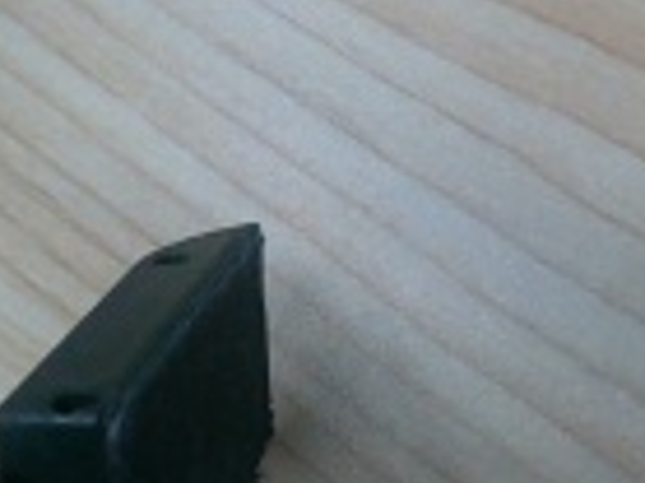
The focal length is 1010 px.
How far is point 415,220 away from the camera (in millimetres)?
119

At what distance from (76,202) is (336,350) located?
1.50 inches

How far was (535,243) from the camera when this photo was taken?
11.5 centimetres

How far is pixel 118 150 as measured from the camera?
13.1 centimetres

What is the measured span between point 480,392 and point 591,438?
0.013 meters

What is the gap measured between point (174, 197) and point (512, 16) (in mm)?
50

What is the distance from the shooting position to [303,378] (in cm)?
11.2

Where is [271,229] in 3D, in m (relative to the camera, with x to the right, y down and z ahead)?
(-0.006, -0.001, 0.122)

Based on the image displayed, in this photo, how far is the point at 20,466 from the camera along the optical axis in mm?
68

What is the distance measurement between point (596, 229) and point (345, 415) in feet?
0.117

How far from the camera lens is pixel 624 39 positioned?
0.127 metres

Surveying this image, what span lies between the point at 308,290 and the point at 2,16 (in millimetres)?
61

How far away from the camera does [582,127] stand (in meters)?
0.122

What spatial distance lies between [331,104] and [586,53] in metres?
0.033

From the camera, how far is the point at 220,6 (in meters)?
0.140

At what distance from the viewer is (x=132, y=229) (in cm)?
12.4

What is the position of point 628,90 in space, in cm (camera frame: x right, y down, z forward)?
(3.9, -1.9, 12.3)

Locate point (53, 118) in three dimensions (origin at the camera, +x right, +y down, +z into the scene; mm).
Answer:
(-33, -16, 135)
